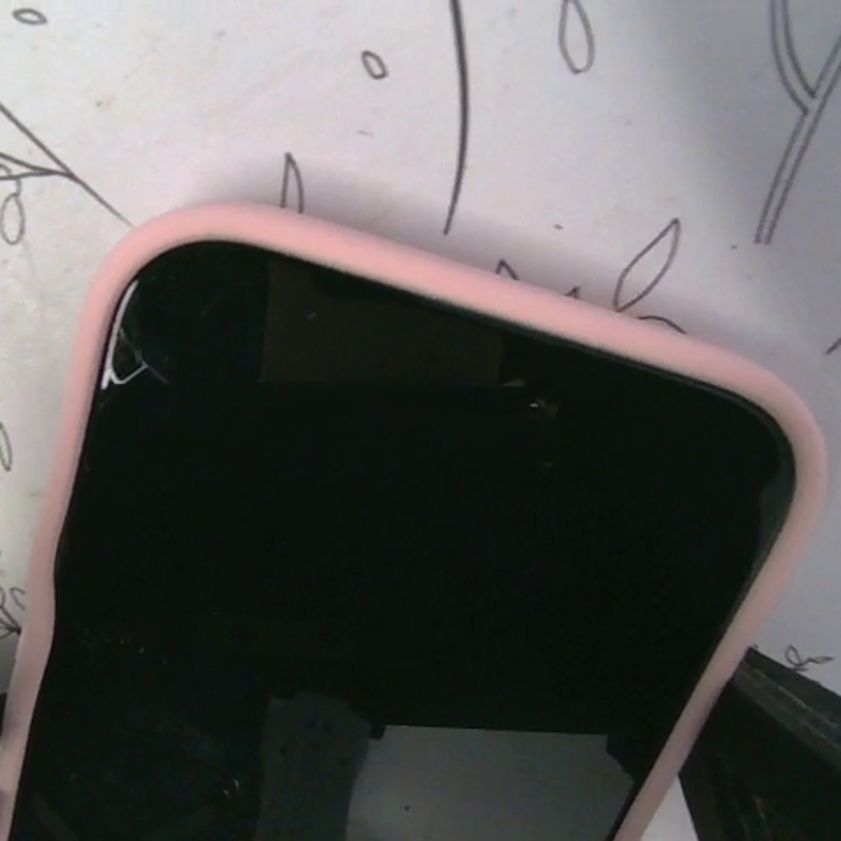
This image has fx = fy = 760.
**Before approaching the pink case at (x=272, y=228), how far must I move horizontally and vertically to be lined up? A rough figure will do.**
0.01 metres left, 0.06 metres up

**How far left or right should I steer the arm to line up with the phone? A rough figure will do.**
0.01 metres right

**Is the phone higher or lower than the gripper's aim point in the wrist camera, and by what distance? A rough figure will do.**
0.03 metres up

